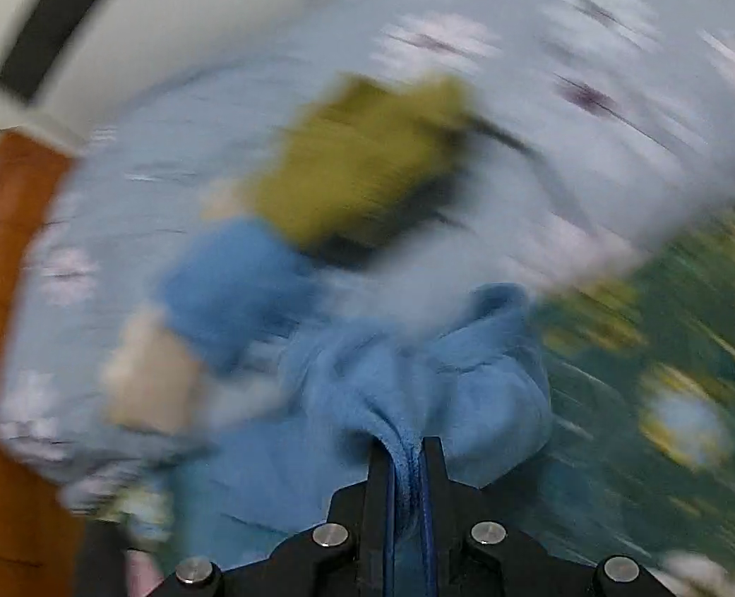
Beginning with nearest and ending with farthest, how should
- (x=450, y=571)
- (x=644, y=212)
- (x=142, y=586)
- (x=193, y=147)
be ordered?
(x=450, y=571) → (x=644, y=212) → (x=142, y=586) → (x=193, y=147)

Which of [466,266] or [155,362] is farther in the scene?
[155,362]

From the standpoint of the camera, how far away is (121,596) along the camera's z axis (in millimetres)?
535

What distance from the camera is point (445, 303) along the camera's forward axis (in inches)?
16.91

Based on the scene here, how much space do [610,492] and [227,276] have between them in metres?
0.500

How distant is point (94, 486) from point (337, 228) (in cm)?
72.1

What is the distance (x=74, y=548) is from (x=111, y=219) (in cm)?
85.2

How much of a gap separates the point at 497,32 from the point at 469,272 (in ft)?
1.400

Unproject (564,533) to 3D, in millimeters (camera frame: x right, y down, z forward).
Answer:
(165, 197, 299)

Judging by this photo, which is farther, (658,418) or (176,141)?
(176,141)

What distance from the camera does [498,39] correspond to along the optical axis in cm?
55.0

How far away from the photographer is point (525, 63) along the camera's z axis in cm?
49.3

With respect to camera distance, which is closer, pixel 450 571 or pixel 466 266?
pixel 450 571

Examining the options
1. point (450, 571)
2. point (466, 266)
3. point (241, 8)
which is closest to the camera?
point (450, 571)

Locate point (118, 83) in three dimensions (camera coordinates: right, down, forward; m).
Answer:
(-1.006, -0.880, 1.378)

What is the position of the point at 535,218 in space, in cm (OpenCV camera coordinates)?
(15.9, -7.9, 39.0)

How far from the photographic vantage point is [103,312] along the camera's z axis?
2.826 ft

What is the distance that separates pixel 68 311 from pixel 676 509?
3.712ft

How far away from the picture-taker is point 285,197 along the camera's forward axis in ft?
1.653

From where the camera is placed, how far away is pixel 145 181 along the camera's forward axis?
103.6 cm

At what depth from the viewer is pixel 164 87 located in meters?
1.450

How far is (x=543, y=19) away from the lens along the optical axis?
0.515m

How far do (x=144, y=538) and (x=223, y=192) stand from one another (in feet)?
2.435
